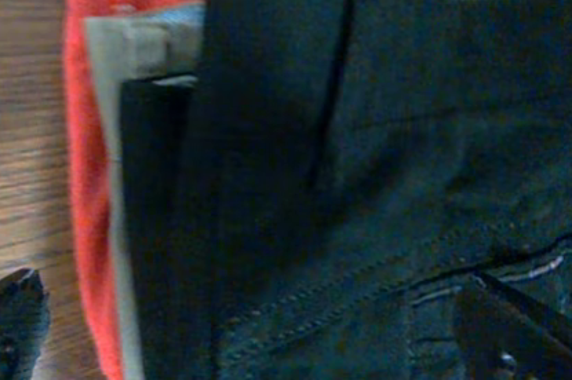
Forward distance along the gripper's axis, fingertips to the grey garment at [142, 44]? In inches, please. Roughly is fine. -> 2
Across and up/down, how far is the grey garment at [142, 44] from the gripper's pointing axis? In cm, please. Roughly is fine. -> 3 to the left / 4 up
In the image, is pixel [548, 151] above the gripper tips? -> yes
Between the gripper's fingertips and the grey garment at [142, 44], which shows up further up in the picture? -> the grey garment at [142, 44]
